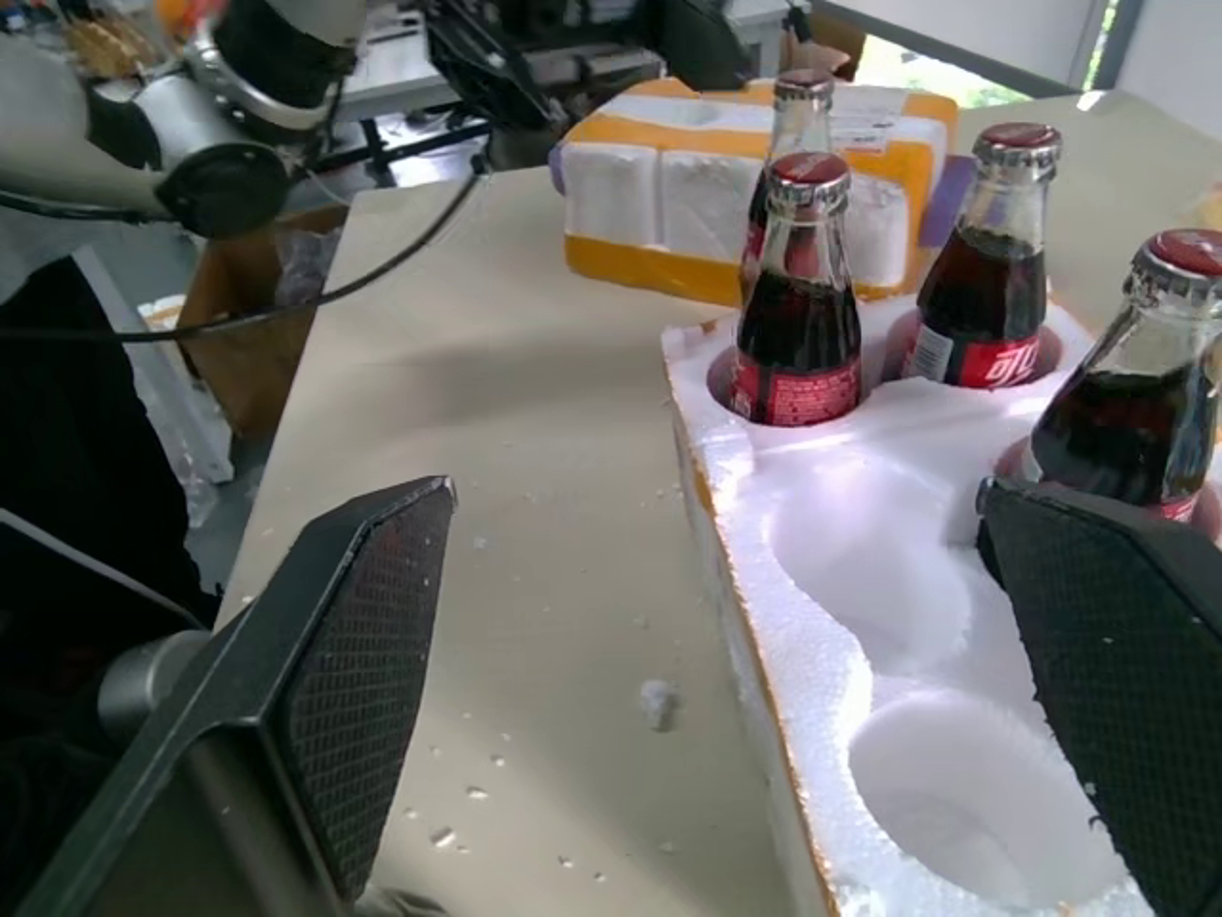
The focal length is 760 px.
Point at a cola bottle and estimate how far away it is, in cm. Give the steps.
Pixel: (982, 300)
Edge pixels: (966, 386), (1014, 123)
Apparent size = sqrt((1014 - 966)^2 + (386 - 123)^2) = 267 px
Physical size ≈ 9.7 cm
Distance = focal length * physical size / apparent size = 760 * 9.7 / 267 = 27.6 cm
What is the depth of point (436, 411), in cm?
48.3
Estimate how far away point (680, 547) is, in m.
0.376
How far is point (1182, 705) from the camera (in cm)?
6.5
